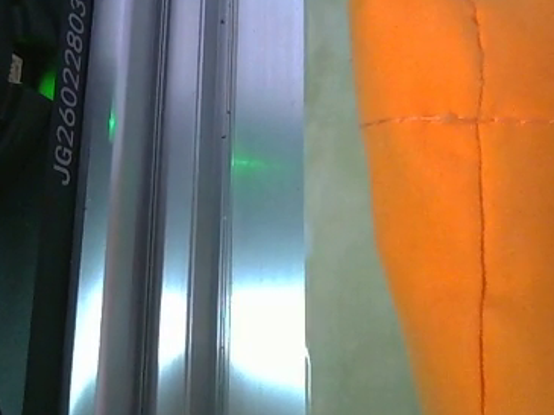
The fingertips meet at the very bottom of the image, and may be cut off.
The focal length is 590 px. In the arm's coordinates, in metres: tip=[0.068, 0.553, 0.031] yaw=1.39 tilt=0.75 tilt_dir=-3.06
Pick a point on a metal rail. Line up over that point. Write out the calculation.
Metal rail: pixel (201, 189)
Where the gripper would land: (310, 397)
Error right in the picture ≈ -0.023 m
Error up in the picture ≈ 0.042 m
Picture right, in the arm's axes = (cos(yaw), sin(yaw)) = (cos(1.39), sin(1.39)) = (0.180, 0.984)
Picture up, in the arm's axes = (-sin(yaw), cos(yaw)) = (-0.984, 0.180)
Move = error right × picture right + error up × picture up = -0.023 × (0.180, 0.984) + 0.042 × (-0.984, 0.180) = (-0.045, -0.015) m
New position = tip + move = (0.068, 0.553) + (-0.045, -0.015) = (0.023, 0.538) m
Distance to move = √((-0.045)² + (-0.015)²) = 0.047 m
Lined up already (within 0.02 m)? 0.047 ≥ 0.02, so no
